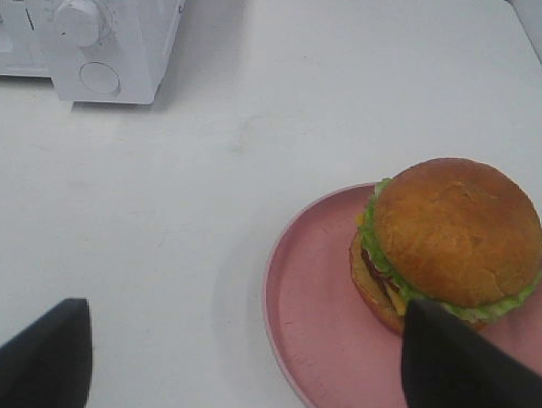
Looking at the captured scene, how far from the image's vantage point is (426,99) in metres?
0.552

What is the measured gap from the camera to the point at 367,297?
1.205ft

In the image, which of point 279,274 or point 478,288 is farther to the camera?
point 279,274

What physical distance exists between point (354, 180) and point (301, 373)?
18.8 cm

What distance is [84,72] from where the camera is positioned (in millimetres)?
487

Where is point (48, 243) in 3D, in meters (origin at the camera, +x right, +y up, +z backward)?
(-0.176, -0.031, -0.424)

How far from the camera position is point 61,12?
42.4cm

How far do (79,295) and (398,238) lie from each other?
9.09 inches

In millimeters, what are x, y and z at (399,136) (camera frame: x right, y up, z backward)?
(120, 63, -515)

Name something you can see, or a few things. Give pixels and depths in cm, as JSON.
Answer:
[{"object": "burger", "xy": [455, 237], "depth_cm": 31.1}, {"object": "round pink plate", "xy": [319, 325], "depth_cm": 37.6}]

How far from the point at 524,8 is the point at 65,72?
0.516m

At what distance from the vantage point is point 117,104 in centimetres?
53.7

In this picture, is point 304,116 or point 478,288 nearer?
point 478,288

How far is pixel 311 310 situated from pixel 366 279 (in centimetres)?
4.6

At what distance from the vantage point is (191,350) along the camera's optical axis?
0.370 m

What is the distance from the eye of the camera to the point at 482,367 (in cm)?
9.2

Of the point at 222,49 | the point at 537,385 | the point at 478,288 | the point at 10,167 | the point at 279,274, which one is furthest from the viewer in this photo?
the point at 222,49

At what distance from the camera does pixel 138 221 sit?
1.447ft
